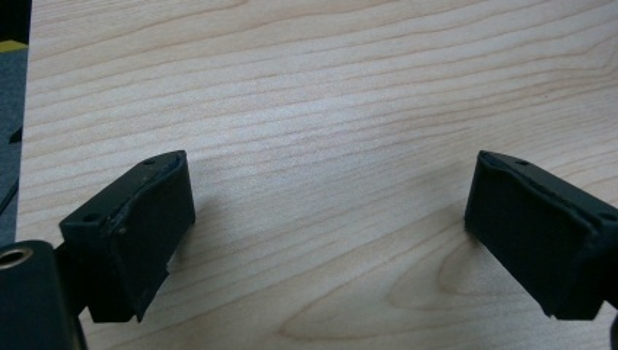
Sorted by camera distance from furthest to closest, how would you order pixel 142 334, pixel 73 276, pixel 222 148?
pixel 222 148 > pixel 142 334 > pixel 73 276

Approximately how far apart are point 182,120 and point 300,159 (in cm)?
4.4

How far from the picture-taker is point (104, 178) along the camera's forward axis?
100 millimetres

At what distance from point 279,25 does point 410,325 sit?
11.8cm

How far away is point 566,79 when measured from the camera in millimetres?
121

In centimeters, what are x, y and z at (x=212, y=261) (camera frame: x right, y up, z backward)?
(-2.8, -2.5, -9.1)

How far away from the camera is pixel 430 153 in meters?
0.11

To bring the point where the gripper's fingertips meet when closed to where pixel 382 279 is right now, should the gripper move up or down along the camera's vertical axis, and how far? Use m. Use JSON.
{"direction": "down", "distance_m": 0.023}

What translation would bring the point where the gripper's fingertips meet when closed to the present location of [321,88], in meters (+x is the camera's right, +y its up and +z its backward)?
(-0.006, 0.038, -0.004)

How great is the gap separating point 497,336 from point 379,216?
0.04 meters

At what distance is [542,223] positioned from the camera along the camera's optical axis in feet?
0.21

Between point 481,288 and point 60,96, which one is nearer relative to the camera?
point 481,288

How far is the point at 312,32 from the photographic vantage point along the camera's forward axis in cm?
12.8

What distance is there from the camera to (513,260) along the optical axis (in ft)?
0.24

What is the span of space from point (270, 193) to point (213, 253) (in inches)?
0.96

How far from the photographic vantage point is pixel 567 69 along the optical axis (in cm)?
12.3

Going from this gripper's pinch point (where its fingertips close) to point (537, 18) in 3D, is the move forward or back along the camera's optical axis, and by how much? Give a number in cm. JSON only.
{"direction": "forward", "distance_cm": 2.2}

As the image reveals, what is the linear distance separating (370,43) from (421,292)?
94mm

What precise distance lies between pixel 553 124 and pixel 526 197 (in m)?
0.06

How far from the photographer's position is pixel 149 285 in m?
0.07

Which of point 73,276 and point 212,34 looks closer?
point 73,276

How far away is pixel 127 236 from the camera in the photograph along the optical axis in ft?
0.20

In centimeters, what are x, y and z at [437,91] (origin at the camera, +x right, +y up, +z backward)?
(4.9, 3.1, -11.7)

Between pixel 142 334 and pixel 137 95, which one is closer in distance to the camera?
pixel 142 334

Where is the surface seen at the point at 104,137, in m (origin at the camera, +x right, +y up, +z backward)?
(-0.069, 0.012, -0.106)

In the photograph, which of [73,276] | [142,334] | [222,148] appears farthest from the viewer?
[222,148]

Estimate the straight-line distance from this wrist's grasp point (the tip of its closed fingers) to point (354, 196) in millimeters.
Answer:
13
